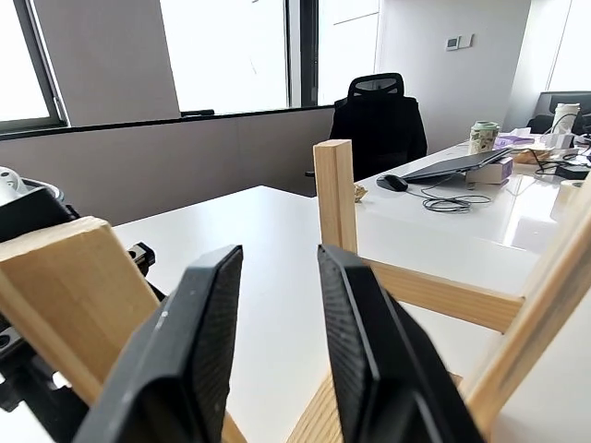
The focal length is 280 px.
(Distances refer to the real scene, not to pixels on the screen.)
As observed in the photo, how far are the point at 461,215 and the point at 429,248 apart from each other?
176mm

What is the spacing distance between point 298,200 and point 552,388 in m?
0.571

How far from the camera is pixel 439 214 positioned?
0.587 m

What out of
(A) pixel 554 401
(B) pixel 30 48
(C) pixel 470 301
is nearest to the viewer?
(C) pixel 470 301

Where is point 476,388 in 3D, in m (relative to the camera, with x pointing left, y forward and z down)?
(-0.130, 0.196, 0.105)

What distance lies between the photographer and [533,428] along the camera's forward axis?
0.704 feet

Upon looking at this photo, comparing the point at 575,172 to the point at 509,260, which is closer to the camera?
the point at 509,260

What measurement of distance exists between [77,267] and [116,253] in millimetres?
11

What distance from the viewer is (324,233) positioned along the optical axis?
218 mm

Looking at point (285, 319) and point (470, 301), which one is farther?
point (285, 319)

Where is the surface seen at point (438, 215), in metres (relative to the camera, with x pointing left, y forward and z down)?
(-0.308, 0.583, -0.045)

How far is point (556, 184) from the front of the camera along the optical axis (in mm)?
686

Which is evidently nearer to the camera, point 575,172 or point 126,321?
point 126,321

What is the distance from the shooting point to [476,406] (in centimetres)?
19.6

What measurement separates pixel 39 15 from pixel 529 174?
152.3 cm

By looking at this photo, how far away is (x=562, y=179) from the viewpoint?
2.357ft

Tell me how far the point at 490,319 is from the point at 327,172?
146 millimetres

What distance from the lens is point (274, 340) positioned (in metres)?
0.317

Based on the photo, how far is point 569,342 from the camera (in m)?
0.279

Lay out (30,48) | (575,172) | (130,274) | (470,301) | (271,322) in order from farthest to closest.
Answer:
1. (30,48)
2. (575,172)
3. (271,322)
4. (470,301)
5. (130,274)

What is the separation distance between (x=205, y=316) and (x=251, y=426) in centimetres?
22.3

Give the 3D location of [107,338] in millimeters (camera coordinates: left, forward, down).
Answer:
(62, 95, 34)

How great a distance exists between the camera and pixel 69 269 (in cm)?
8.7
